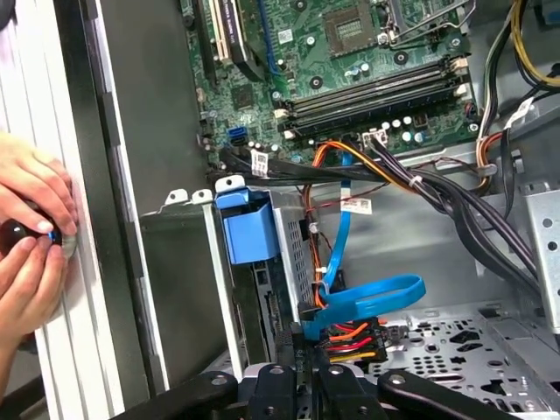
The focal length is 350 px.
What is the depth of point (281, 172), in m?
0.261
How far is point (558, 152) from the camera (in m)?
0.180
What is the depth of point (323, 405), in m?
0.105
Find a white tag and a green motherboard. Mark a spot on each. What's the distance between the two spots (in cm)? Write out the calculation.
White tag: pixel (259, 159), depth ≈ 25.8 cm
Green motherboard: pixel (294, 74), depth ≈ 32.4 cm
Difference in the image plane ≈ 9.5 cm
Depth difference = 32.4 - 25.8 = 6.6 cm
Distance = √(difference in the image plane² + depth difference²) = √(9.5² + 6.6²) = 11.6 cm
